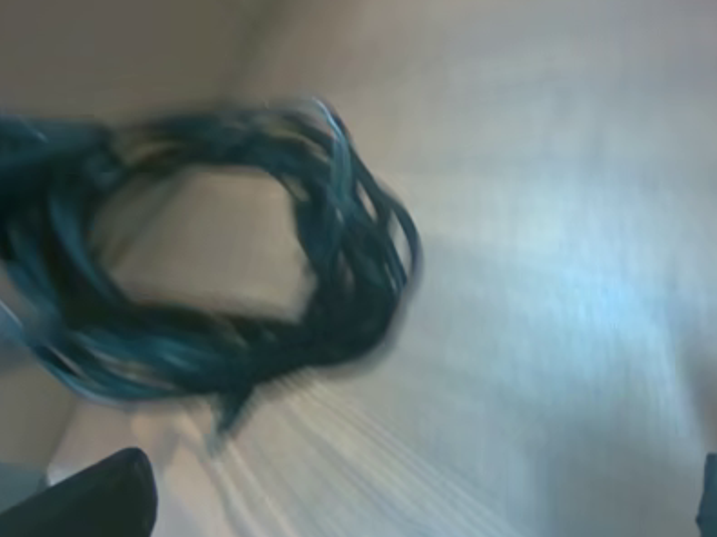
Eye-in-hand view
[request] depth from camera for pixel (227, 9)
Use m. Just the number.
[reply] 0.826
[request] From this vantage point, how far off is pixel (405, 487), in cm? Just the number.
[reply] 32.4
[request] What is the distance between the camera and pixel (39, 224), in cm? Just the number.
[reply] 15.6
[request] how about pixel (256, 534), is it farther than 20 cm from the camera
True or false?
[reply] true
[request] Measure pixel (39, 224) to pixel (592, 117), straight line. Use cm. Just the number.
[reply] 27.0
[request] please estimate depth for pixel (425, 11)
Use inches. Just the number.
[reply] 19.6
